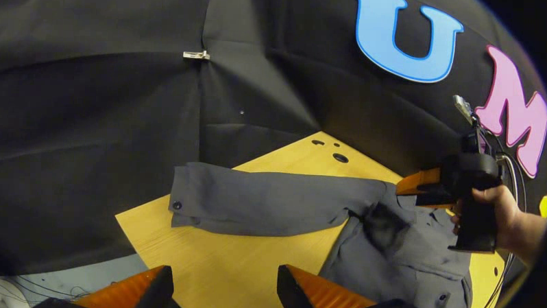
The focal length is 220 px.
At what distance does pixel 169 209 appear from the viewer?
317 millimetres

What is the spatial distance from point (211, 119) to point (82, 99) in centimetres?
47.4

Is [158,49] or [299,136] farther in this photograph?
[299,136]

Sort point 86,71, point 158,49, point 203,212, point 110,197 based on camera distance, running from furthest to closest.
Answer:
1. point 110,197
2. point 158,49
3. point 86,71
4. point 203,212

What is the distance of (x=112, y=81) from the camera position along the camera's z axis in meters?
0.492

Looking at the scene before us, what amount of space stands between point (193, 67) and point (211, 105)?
179 millimetres

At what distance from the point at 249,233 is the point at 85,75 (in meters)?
0.639

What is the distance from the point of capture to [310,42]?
25.47 inches

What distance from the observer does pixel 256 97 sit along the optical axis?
0.819 metres

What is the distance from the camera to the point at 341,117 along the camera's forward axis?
755 millimetres

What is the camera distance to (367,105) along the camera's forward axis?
0.652 m

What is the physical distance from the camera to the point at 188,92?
70.9cm

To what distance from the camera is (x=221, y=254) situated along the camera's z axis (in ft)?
0.914

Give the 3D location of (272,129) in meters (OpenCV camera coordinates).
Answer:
(-0.002, -0.113, 0.882)

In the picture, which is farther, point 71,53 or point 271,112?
point 271,112

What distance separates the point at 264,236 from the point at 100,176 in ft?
2.107

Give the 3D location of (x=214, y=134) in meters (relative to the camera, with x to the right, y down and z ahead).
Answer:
(-0.228, -0.087, 0.828)

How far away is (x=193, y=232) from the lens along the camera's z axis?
0.994ft

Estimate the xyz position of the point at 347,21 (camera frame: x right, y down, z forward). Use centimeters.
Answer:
(25.2, -45.4, 52.7)

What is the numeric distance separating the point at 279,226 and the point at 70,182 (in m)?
0.704

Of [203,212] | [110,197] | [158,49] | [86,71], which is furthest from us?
[110,197]

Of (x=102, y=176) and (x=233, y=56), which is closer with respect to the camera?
(x=102, y=176)

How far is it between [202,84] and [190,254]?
2.183 ft
